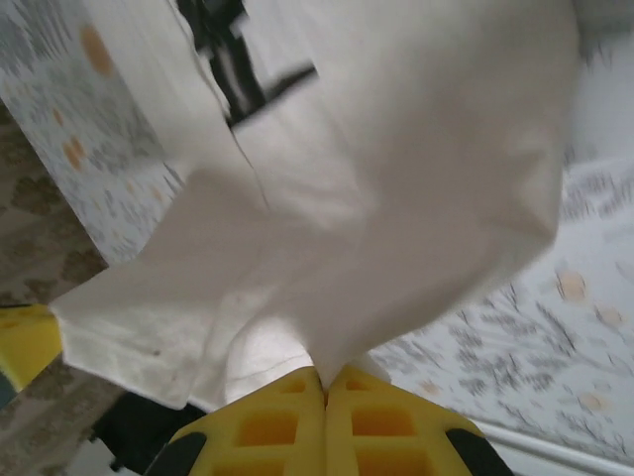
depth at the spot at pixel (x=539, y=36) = 5.0 inches
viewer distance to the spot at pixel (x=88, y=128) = 16.0 inches
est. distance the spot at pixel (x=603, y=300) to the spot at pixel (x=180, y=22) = 10.5 inches
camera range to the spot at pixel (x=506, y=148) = 5.7 inches
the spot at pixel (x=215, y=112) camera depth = 10.0 inches
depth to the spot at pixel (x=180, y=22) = 9.1 inches
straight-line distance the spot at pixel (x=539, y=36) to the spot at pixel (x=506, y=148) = 1.5 inches
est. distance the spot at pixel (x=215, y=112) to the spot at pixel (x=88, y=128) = 9.2 inches
